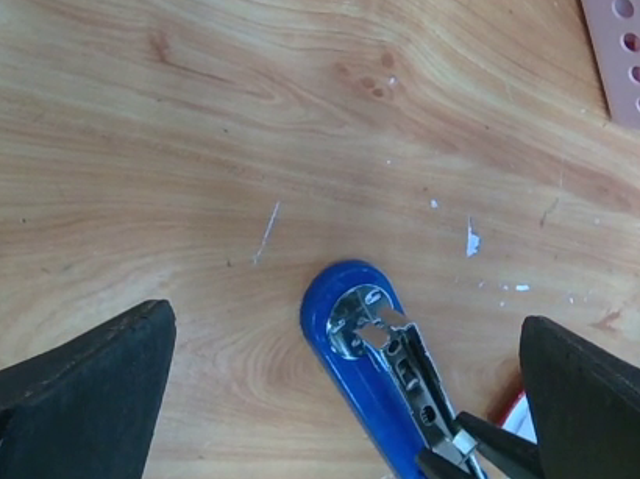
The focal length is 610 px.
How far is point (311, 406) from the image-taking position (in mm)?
232

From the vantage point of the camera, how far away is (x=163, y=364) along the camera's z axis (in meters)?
0.14

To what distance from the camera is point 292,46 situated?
19.4 centimetres

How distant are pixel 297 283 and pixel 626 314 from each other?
8.09 inches

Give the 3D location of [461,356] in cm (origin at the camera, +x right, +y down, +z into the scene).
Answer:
(6.2, 5.2, 26.6)

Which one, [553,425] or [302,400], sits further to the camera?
[302,400]

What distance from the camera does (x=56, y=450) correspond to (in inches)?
3.67

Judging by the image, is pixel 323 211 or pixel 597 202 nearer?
pixel 323 211

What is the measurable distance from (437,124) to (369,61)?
3.8 centimetres

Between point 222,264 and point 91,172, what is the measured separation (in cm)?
5.0

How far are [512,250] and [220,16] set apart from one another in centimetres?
15.9

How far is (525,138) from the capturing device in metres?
0.25

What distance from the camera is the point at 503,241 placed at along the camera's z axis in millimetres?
262

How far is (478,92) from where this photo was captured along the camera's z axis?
0.23 meters

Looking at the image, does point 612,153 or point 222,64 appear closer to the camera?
point 222,64

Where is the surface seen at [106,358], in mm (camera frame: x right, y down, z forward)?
(-38, 21, 111)

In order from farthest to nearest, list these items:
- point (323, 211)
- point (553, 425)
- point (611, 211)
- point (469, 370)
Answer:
point (611, 211) > point (469, 370) > point (323, 211) > point (553, 425)

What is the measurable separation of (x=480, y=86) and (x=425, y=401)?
121 millimetres

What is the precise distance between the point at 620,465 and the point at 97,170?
5.82 inches

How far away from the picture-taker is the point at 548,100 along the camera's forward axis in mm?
255

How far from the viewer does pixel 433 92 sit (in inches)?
8.84

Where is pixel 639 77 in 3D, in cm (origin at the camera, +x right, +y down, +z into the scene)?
(13.2, -6.7, 24.6)

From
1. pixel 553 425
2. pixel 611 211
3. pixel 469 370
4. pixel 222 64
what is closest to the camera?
pixel 553 425
